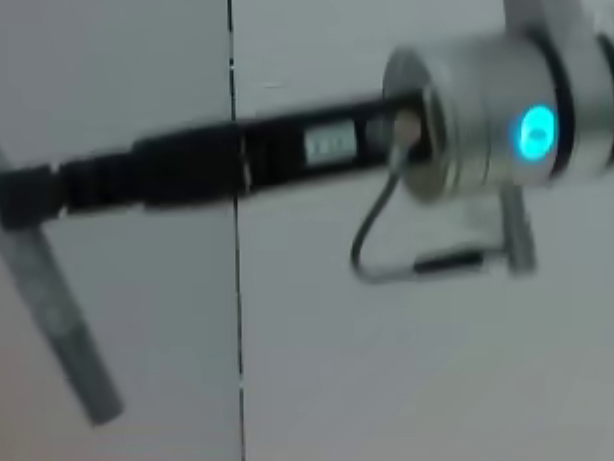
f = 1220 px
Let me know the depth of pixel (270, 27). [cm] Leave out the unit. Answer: 94.4
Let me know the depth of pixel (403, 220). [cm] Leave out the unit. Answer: 89.9
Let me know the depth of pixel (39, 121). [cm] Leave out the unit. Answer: 73.9
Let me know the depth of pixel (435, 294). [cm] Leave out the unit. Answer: 88.9
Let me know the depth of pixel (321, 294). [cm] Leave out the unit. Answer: 92.2
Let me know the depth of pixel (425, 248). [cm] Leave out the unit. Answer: 89.2
